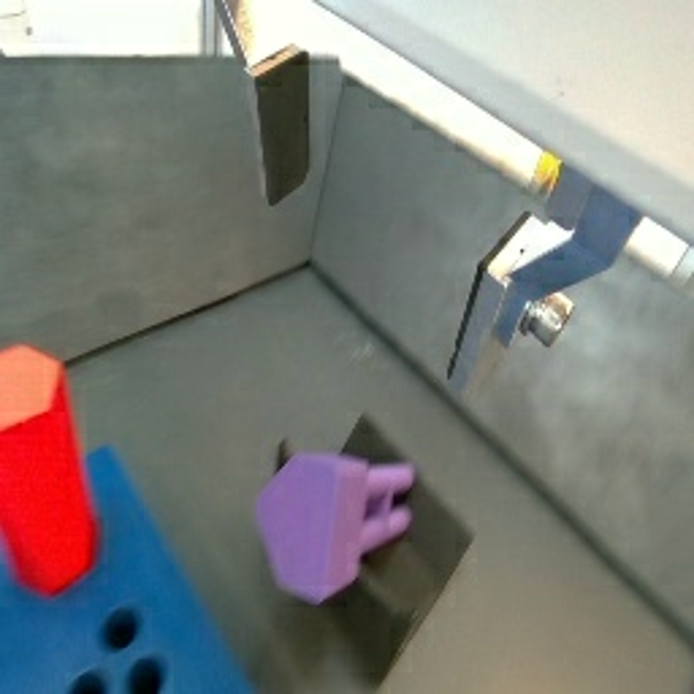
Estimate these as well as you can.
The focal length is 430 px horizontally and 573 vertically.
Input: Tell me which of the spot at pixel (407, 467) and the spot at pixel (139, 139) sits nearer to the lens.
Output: spot at pixel (407, 467)
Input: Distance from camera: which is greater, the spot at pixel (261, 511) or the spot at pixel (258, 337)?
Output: spot at pixel (258, 337)
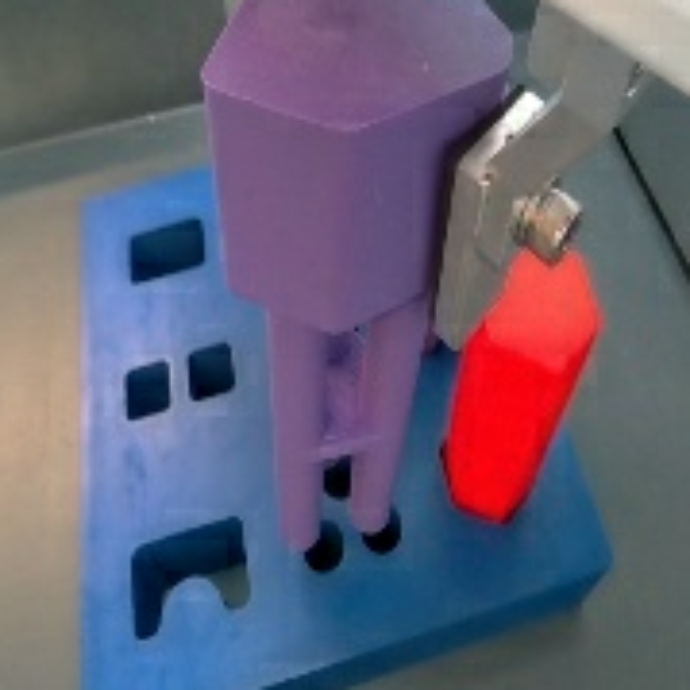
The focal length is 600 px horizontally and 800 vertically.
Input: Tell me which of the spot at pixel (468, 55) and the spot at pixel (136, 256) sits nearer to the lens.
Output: spot at pixel (468, 55)
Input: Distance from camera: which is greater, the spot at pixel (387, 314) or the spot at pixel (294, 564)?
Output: spot at pixel (294, 564)
